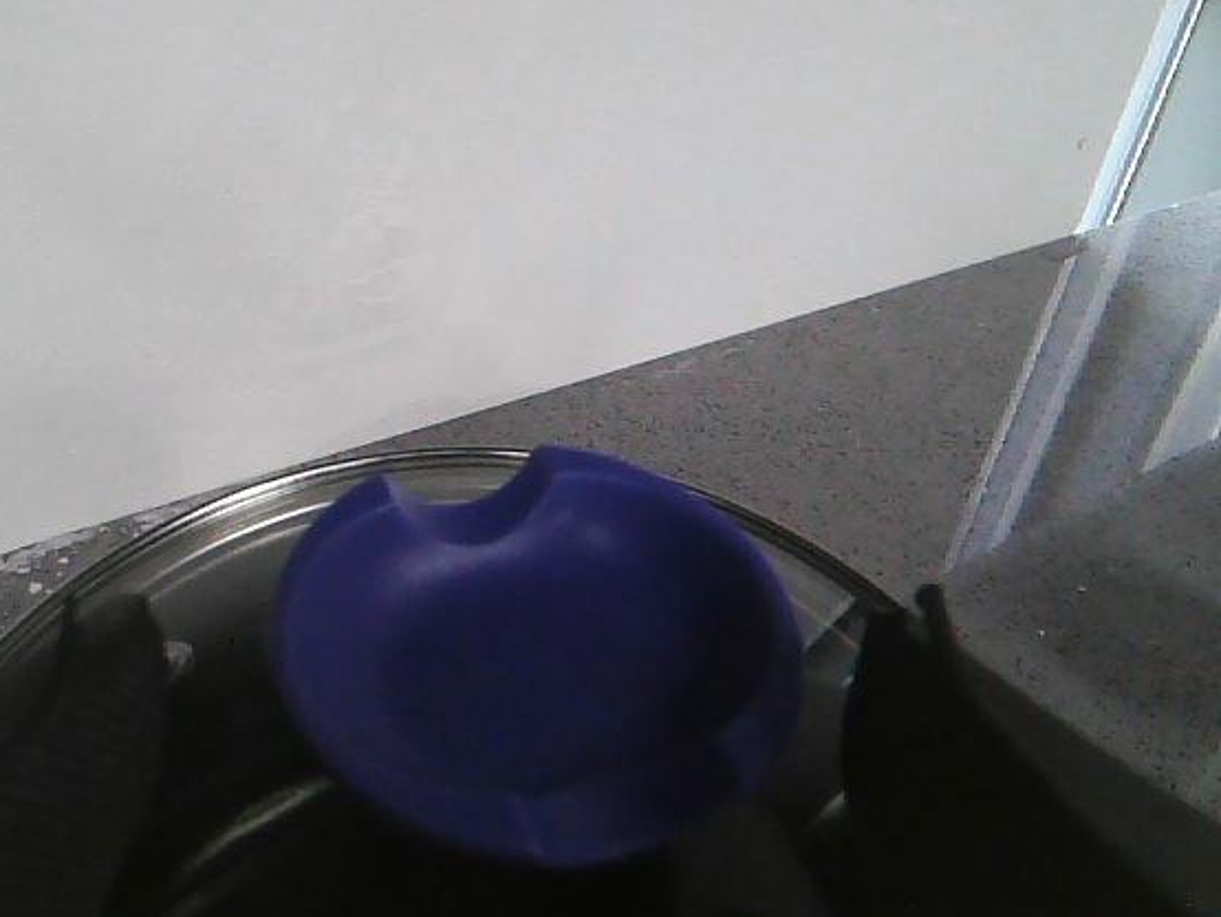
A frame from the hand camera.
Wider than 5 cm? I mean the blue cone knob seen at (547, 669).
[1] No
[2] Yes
2
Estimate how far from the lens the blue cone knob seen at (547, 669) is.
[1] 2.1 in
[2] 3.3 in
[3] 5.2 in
3
